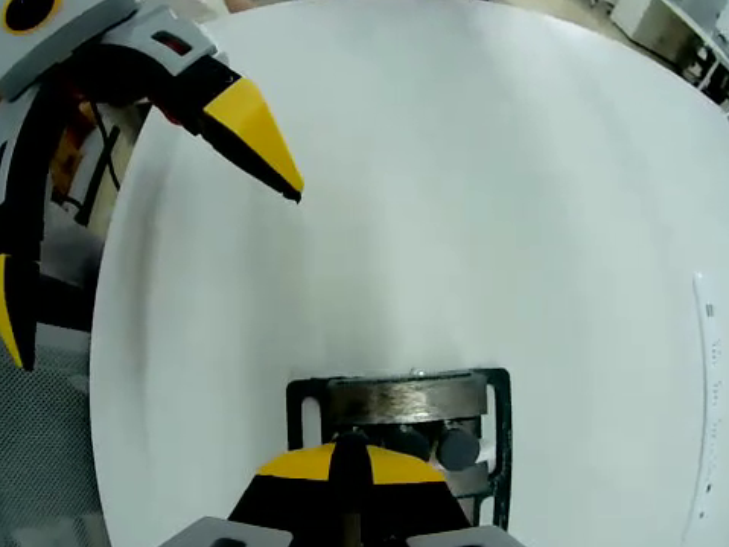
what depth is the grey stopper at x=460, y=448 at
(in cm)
11.9
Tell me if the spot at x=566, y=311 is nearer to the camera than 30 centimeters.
yes
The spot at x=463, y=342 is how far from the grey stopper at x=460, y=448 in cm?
8.6
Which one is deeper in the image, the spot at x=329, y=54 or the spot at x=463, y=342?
spot at x=329, y=54
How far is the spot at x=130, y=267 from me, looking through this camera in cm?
22.0
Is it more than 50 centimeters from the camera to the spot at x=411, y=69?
no
